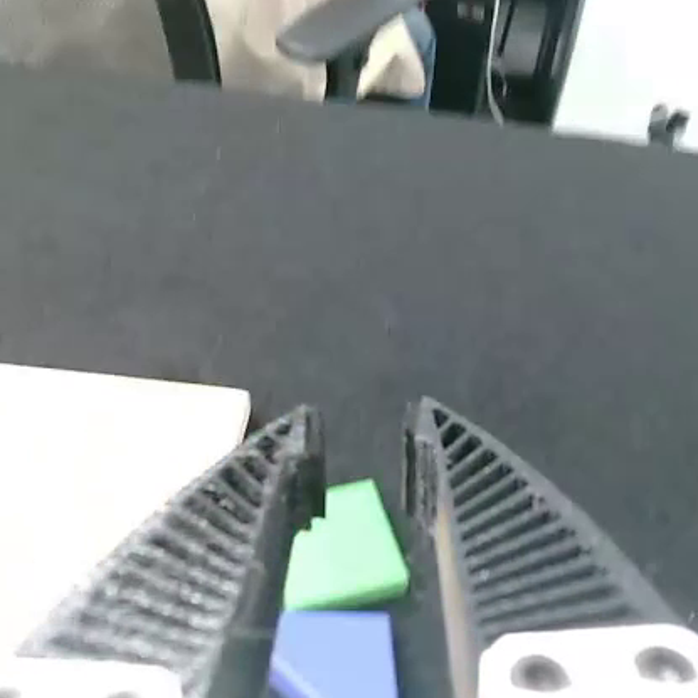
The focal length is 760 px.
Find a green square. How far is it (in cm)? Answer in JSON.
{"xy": [345, 549], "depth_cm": 21.7}
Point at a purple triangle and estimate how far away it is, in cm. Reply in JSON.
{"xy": [337, 666], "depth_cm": 19.0}
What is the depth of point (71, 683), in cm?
7.4
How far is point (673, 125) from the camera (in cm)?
120.3
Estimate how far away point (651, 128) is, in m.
1.223
